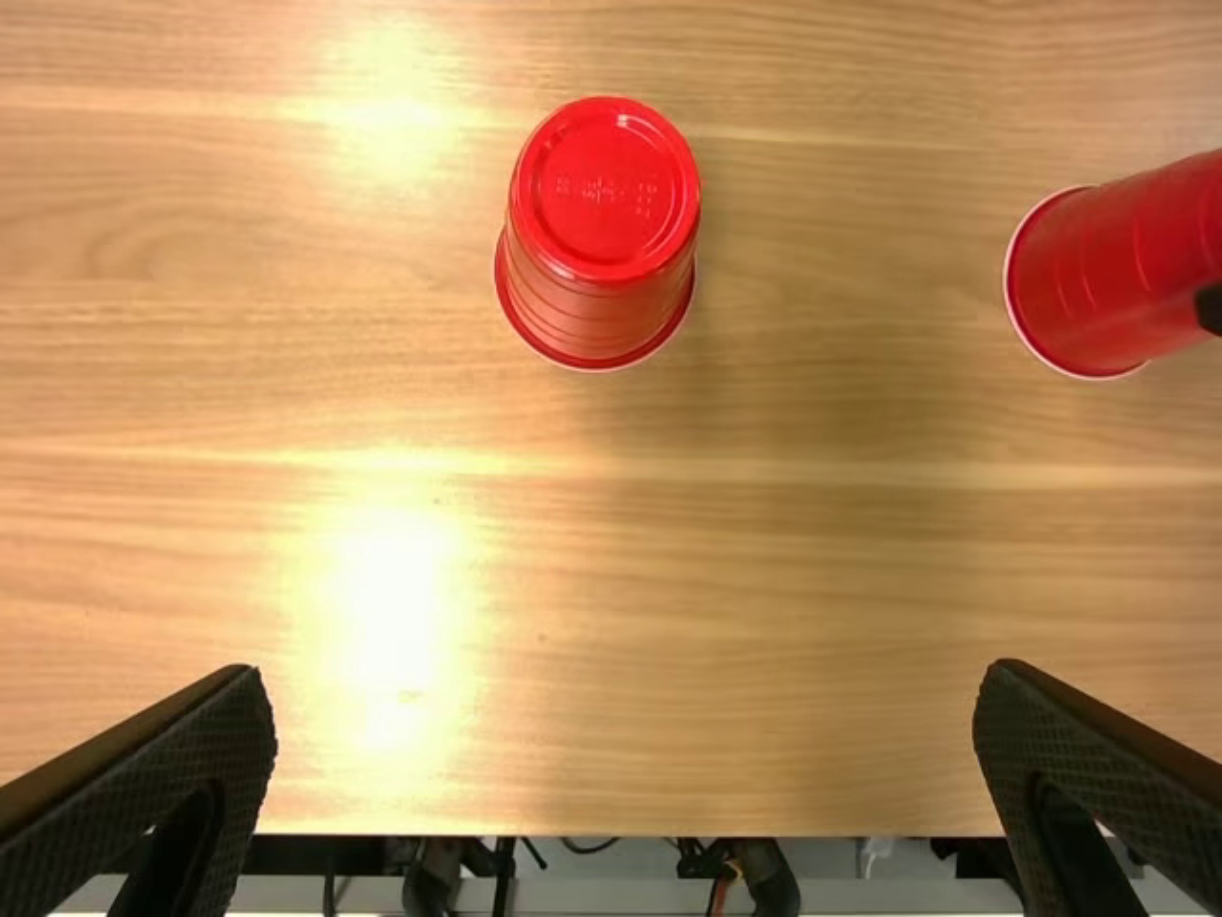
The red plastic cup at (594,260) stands 0.11 m high.
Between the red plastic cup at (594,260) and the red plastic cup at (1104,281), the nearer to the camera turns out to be the red plastic cup at (594,260).
